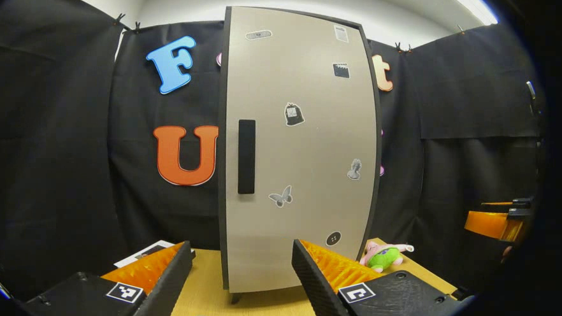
> Which has the larger depth value, the surface at (315,188) or the surface at (211,123)? Reply in plain English.
The surface at (211,123) is deeper.
> Which has the larger depth value, the surface at (120,68) or the surface at (209,275)? Reply in plain English.
The surface at (120,68) is deeper.
> Which has the larger depth value, the surface at (90,247) or the surface at (216,306)? Reply in plain English.
The surface at (90,247) is deeper.
> If I'm looking through this camera, how far away is the surface at (288,35) in cm? Reply in plain English.
Estimated at 34.1 cm.
> Measure how far the surface at (211,123) and the surface at (288,35) are from each other. Measure in cm. Reply in plain English.
~59.2 cm
> Please give distance of the surface at (216,306) from the surface at (90,247). Measure in cm. Reply in plain English.
approx 67.9 cm
